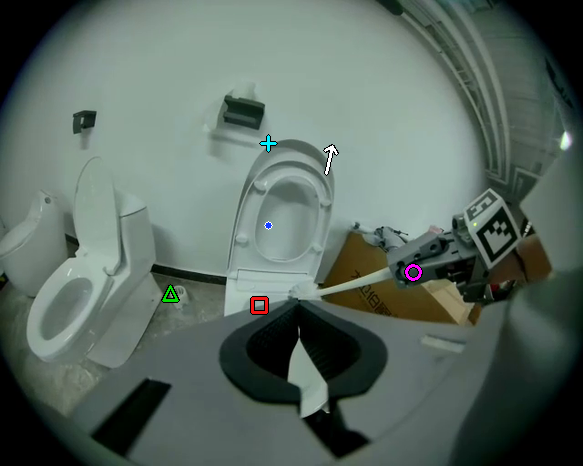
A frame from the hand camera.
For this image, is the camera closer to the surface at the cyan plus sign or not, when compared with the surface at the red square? no
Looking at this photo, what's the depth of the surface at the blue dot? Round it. approximately 53 cm
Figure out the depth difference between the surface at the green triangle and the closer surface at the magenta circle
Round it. approximately 46 cm
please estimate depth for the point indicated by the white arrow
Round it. approximately 65 cm
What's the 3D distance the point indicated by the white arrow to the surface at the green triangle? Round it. approximately 126 cm
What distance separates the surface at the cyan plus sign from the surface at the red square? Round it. approximately 73 cm
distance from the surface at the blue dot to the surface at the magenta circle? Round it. approximately 47 cm
